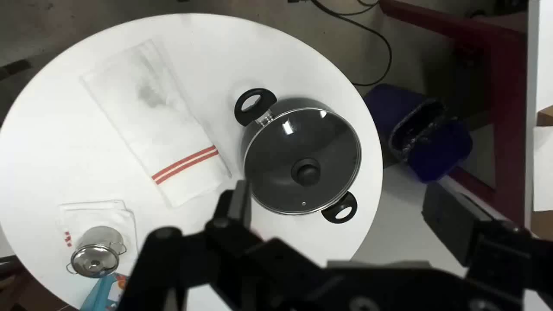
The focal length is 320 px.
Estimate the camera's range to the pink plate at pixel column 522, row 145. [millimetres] no pink plate visible
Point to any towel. column 155, row 125
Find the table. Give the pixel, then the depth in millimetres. column 43, row 142, 625 millimeters
